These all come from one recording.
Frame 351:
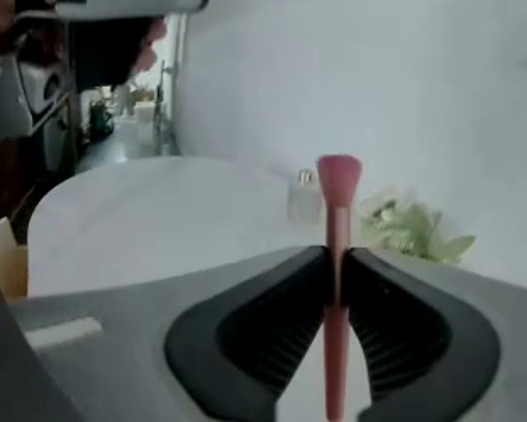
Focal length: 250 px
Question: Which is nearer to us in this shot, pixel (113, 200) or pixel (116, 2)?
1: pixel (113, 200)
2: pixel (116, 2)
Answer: 2

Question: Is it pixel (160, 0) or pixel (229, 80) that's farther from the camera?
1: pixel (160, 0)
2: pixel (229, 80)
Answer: 2

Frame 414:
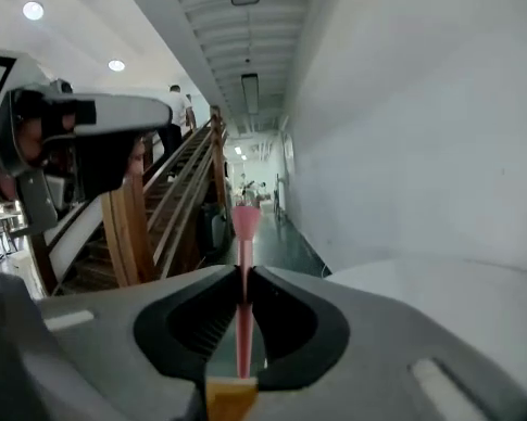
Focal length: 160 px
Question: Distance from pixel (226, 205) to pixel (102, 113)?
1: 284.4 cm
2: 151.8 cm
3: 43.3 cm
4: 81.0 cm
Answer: 1

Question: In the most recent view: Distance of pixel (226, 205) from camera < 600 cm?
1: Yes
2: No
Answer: 1

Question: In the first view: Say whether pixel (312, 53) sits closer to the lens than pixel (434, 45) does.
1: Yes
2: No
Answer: 2

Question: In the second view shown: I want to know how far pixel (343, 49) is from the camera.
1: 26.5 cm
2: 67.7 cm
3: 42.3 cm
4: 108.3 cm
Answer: 2

